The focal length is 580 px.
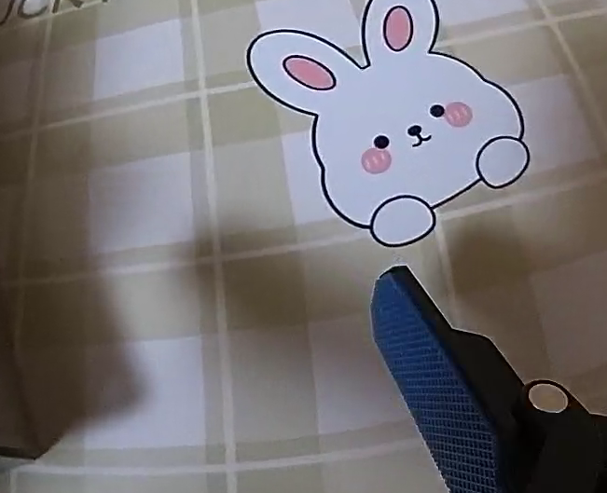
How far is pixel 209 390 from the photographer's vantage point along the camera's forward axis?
158 millimetres

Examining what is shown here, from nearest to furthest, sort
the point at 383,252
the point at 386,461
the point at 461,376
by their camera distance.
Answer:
the point at 461,376 < the point at 386,461 < the point at 383,252

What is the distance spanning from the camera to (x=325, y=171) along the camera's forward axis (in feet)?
0.587

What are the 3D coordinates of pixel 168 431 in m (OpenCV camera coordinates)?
(-0.035, 0.053, 0.155)

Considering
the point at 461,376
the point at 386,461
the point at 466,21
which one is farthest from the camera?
the point at 466,21

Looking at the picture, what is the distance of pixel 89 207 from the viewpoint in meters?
0.183

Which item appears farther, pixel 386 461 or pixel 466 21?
pixel 466 21

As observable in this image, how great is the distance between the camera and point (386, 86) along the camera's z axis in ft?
0.615

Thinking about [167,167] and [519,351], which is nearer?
[519,351]

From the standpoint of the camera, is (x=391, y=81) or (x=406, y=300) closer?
(x=406, y=300)

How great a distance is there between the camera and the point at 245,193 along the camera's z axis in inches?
7.07

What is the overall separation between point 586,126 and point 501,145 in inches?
1.29

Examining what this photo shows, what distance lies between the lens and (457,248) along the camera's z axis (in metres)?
0.166

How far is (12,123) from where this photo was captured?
20.0 centimetres

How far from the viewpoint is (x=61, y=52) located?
0.210 meters

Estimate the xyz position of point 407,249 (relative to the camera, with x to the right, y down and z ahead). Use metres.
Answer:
(0.031, 0.002, 0.168)

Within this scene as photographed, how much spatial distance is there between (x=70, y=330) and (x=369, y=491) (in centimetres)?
10.1

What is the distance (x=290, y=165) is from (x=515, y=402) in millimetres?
116

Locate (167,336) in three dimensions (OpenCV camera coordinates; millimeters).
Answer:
(-39, 27, 165)

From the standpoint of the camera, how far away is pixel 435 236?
168 mm

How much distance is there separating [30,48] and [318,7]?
123 millimetres

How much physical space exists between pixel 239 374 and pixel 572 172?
0.118m

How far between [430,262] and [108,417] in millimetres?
102
